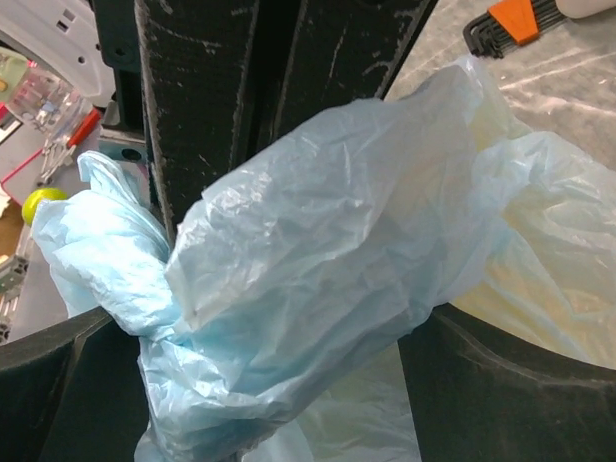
(1) I want the depth gap: how far behind the bag wall at (567,282) is pixel (21,260)?
Solution: 60.8 cm.
(2) What's the distance to pixel (188,91) from the camera position?
Solution: 7.7 cm.
(3) How long would a straight line from pixel (188,91) to the bag wall at (567,282) be?
Solution: 11.3 cm.
(4) what's the real distance the bunched handles at (287,282) to pixel (172,189)
Solution: 3.1 cm.
(5) camera to the bunched handles at (287,282) distance pls
Solution: 7.9 cm.
